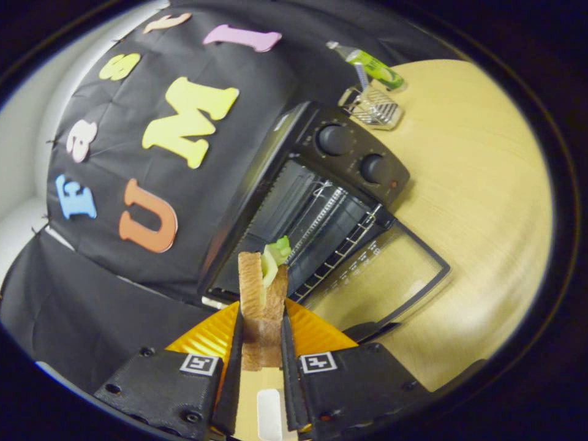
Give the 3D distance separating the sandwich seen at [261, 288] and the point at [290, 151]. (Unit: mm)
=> roughly 141 mm
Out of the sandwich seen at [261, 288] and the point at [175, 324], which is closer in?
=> The sandwich seen at [261, 288].
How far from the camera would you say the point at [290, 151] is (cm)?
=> Approximately 18.3 cm.
